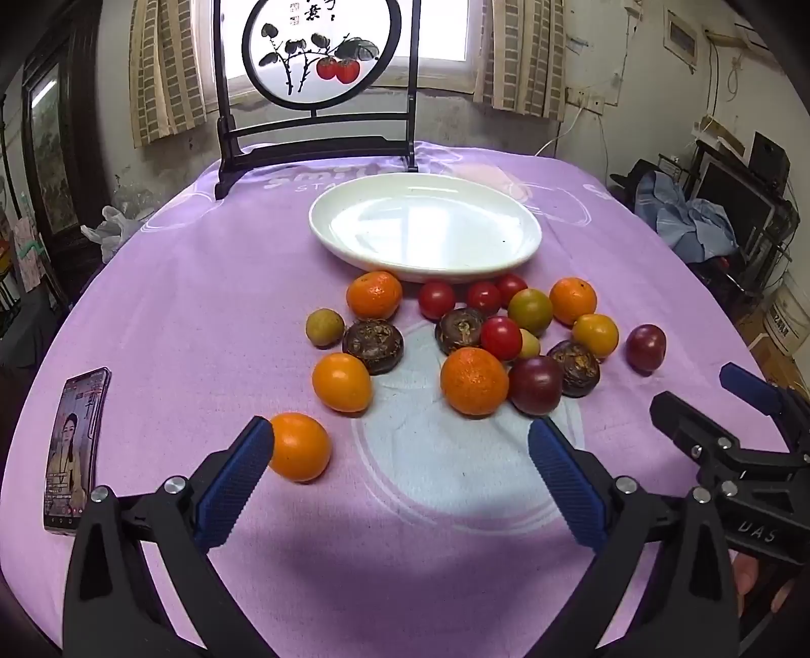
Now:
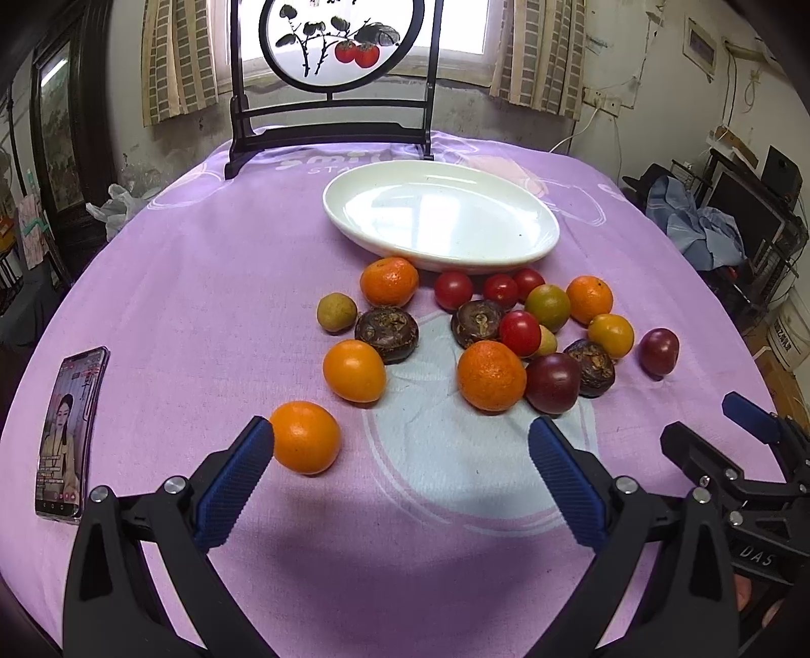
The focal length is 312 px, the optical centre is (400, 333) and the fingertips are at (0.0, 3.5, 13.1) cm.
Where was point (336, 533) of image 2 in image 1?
[330, 536]
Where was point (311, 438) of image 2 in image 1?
[303, 446]
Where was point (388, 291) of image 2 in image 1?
[373, 304]
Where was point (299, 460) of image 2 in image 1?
[291, 468]
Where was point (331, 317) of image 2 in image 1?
[319, 332]
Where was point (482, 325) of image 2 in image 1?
[464, 333]
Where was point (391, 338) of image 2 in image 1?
[376, 350]
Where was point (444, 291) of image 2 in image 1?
[427, 301]
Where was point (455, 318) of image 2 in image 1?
[438, 327]
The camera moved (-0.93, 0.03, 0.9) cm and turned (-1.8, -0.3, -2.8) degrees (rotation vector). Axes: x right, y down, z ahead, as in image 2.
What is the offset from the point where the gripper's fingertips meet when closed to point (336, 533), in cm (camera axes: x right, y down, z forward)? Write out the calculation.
Same point in image 1: (330, 536)
Lens distortion: too large to triangulate
Depth ≈ 13.2 cm
Right of the camera ≈ -3.2 cm
Down from the camera ≈ 10.1 cm
From the fingertips = (right, down, depth) − fingertips = (-3.2, 10.1, 13.2) − (0.0, 3.5, 13.1) = (-3.2, 6.6, 0.1) cm
Would closing now pinch that exact spot? no
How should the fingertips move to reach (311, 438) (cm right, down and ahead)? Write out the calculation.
Same point in image 1: (303, 446)
Lens distortion: too large to triangulate
Depth ≈ 13.8 cm
Right of the camera ≈ -4.2 cm
Down from the camera ≈ 5.0 cm
From the fingertips = (right, down, depth) − fingertips = (-4.2, 5.0, 13.8) − (0.0, 3.5, 13.1) = (-4.2, 1.5, 0.7) cm
Would closing now pinch that exact spot? maybe
